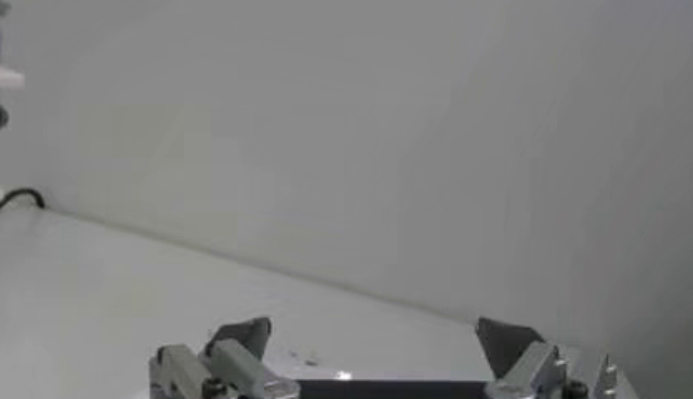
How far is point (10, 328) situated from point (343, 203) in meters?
0.30

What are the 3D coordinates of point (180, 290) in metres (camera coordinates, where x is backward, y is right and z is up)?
(-0.502, -0.153, -0.083)

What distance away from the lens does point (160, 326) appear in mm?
437

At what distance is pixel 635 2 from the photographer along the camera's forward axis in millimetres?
466

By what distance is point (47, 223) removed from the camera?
579mm

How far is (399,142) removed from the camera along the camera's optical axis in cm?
53.2

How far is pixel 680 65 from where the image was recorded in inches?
18.54

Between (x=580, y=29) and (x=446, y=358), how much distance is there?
0.32 metres

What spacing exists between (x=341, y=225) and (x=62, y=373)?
0.942 feet

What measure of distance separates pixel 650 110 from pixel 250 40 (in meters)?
0.38

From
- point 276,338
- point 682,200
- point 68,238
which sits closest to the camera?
point 276,338

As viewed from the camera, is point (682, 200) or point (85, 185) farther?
point (85, 185)

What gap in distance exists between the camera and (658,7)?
0.46 meters

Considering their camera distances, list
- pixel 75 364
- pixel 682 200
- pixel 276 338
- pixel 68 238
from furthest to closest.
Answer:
pixel 68 238
pixel 682 200
pixel 276 338
pixel 75 364

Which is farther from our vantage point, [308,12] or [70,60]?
[70,60]

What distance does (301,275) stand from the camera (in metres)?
0.58

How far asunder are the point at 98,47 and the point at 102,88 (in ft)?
0.14

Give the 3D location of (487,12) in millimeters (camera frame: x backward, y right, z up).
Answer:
(-490, 128, 169)

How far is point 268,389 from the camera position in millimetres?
146

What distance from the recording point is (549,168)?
512 mm

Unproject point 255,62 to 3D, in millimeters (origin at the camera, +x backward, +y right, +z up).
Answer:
(-544, -91, 137)

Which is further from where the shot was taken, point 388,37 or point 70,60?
point 70,60

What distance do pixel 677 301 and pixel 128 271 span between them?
526 millimetres
